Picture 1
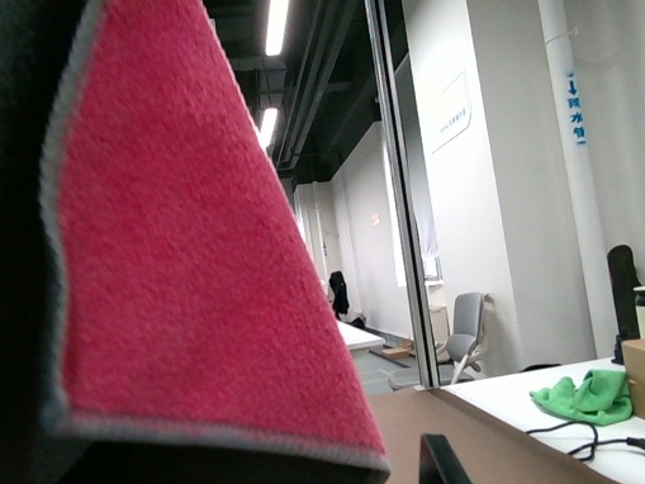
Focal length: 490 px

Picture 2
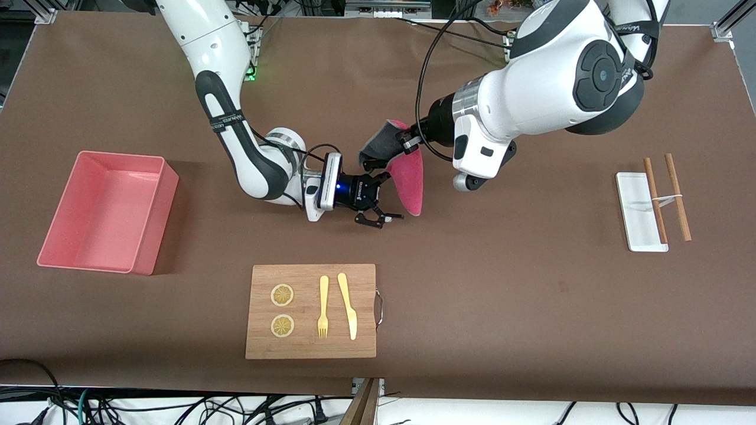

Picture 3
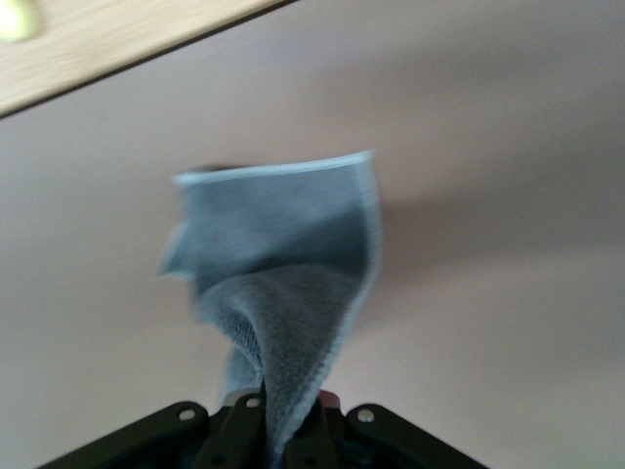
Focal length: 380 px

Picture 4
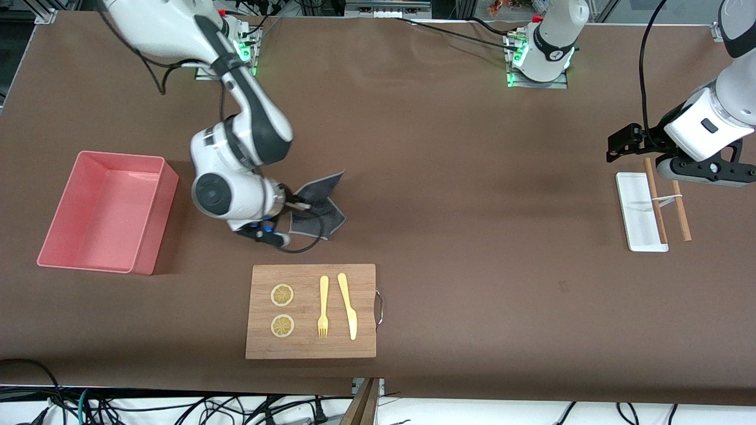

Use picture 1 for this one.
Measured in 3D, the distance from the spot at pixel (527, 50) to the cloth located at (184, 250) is 302 cm.
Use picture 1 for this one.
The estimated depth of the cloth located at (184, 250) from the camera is 13 cm.
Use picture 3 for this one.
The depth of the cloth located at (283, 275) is 25 cm.
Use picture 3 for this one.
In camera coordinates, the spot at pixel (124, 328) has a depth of 32 cm.
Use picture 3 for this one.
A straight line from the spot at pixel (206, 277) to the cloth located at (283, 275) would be 7 cm long.
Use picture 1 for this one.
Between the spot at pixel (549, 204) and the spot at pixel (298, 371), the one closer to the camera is the spot at pixel (298, 371).
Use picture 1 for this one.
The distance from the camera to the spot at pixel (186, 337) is 13 cm.
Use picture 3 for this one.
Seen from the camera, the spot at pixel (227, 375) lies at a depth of 28 cm.
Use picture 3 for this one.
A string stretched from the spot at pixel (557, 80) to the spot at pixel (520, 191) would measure 6 cm.
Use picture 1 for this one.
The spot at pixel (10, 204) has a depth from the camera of 12 cm.
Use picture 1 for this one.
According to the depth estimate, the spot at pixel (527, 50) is 272 cm from the camera.
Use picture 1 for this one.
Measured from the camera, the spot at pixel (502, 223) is 265 cm away.
